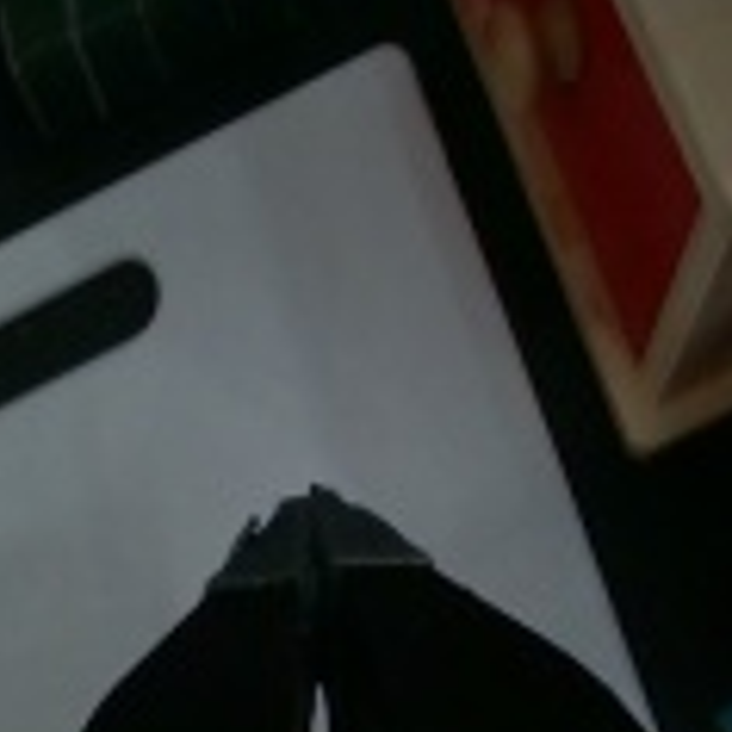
- Depth to the white sheet at (27, 635), please.
- Approx. 27.3 cm.
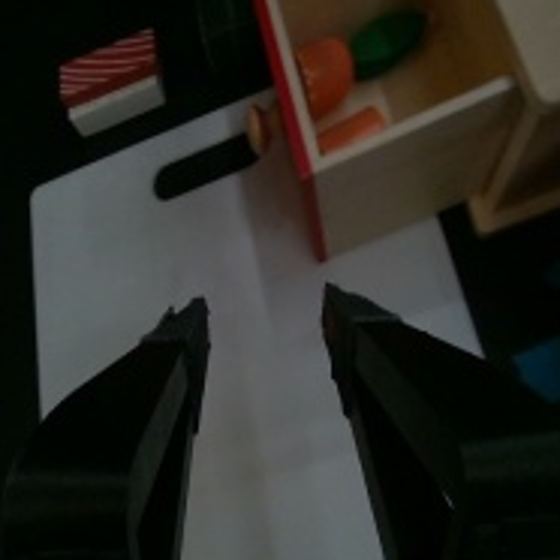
- Depth to the white sheet at (218, 447), please.
- Approx. 28.8 cm.
